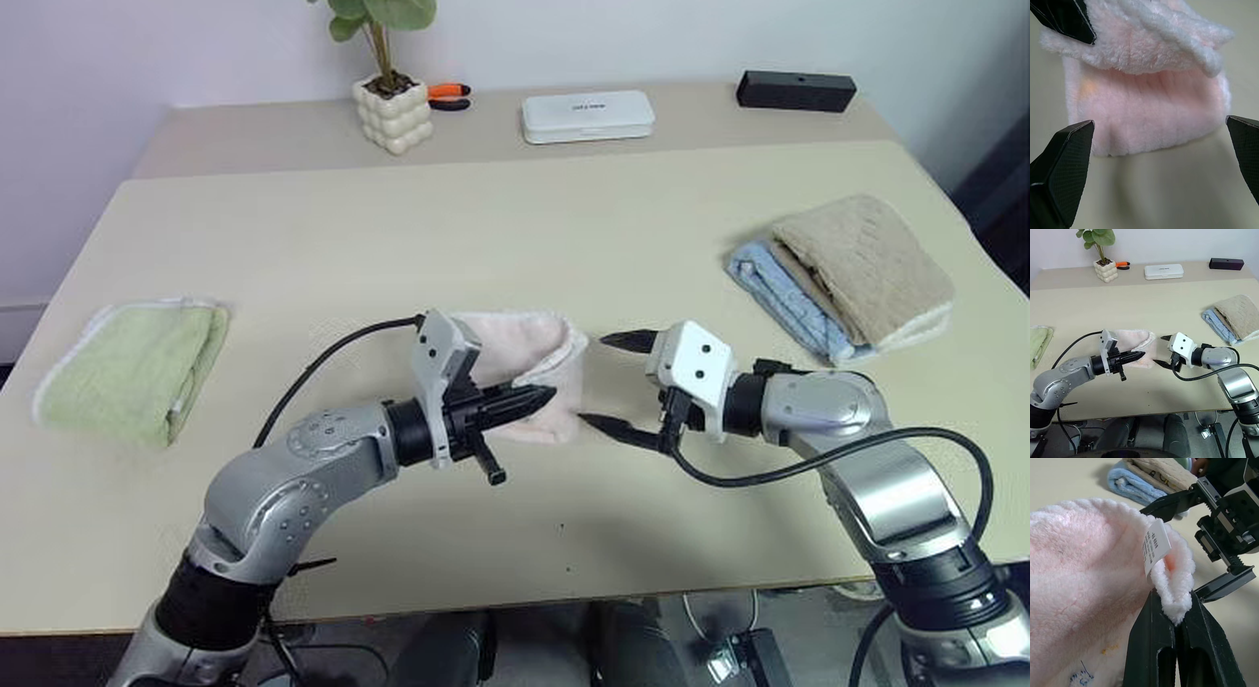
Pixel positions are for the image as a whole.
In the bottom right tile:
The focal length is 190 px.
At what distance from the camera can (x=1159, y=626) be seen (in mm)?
62

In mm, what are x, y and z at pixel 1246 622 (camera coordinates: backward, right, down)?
(-239, 134, 66)

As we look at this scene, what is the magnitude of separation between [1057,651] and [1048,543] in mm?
57

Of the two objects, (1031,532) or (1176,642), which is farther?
(1031,532)

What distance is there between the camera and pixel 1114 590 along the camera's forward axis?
10.7cm

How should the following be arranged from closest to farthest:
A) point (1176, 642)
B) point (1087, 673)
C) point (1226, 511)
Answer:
point (1176, 642)
point (1087, 673)
point (1226, 511)

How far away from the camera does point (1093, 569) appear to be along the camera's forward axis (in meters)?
0.111

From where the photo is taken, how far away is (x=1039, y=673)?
0.092 m

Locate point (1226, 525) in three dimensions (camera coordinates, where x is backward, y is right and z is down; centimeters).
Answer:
(-15.3, 6.8, -3.9)

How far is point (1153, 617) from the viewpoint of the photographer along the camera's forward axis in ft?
0.213

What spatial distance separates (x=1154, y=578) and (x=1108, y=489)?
1.084 ft

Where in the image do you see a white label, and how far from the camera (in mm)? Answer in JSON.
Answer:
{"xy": [1156, 546], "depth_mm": 86}

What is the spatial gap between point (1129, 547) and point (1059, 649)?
6.6 centimetres

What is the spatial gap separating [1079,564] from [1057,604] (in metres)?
0.025

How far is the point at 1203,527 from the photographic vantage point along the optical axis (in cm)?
17.9

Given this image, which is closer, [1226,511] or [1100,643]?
[1100,643]

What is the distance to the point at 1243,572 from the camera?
0.481 ft

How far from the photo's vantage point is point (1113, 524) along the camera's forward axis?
0.111 metres
